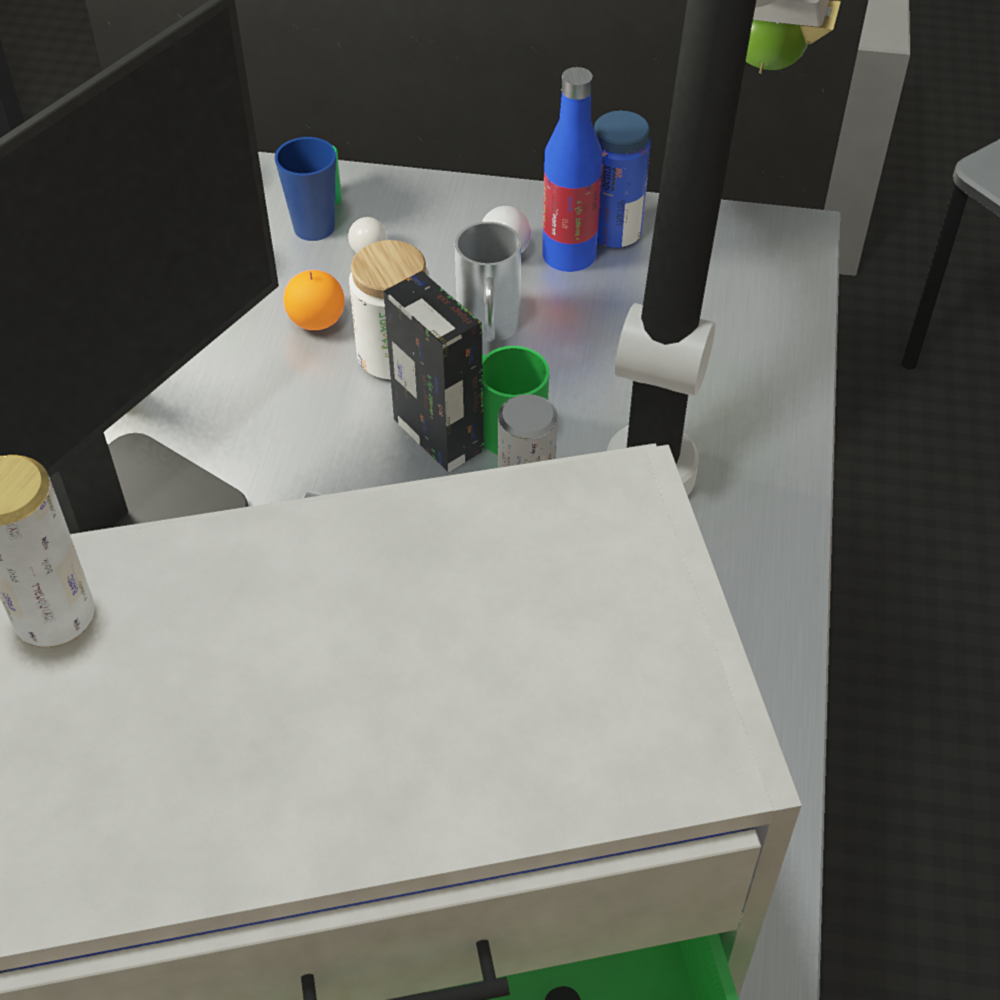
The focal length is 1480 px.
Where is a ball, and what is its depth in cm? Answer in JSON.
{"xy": [366, 233], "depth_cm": 161.4}
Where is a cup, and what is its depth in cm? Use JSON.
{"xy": [308, 185], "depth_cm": 159.3}
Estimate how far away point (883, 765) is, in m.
2.28
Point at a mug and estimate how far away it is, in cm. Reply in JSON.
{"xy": [490, 281], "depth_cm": 148.2}
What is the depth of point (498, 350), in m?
1.43
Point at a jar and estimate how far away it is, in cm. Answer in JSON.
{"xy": [622, 177], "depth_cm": 157.4}
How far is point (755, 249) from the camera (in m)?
1.65
